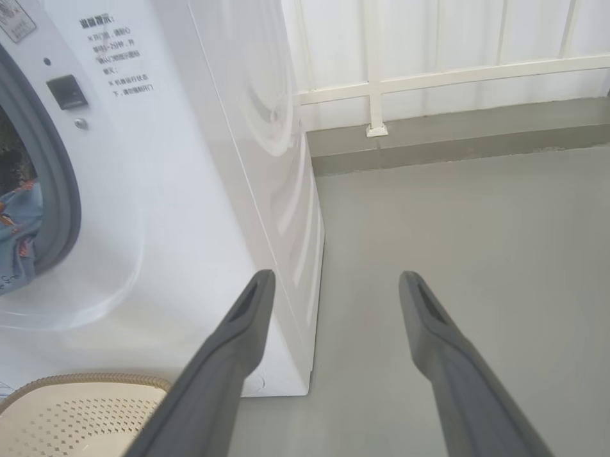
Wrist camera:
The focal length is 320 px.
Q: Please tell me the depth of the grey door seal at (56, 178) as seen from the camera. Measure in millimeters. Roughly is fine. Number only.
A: 290
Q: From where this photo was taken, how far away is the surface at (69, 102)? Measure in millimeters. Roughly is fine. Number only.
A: 252
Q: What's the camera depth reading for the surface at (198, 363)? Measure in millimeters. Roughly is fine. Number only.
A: 69
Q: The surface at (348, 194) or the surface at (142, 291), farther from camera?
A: surface at (348, 194)
